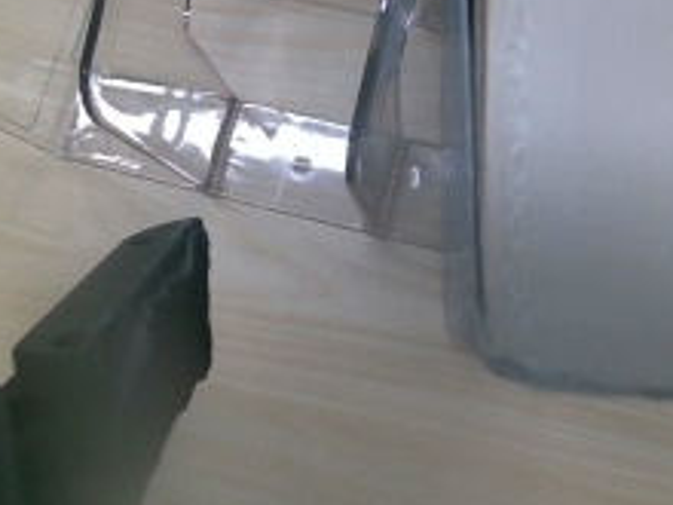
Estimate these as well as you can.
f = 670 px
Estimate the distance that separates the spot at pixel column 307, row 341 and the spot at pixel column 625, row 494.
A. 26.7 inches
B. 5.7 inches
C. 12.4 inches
B. 5.7 inches
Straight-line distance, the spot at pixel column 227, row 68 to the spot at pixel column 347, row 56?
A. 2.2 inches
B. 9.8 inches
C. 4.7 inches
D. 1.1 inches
A. 2.2 inches
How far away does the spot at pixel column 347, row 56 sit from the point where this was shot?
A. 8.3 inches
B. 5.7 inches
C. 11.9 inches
C. 11.9 inches
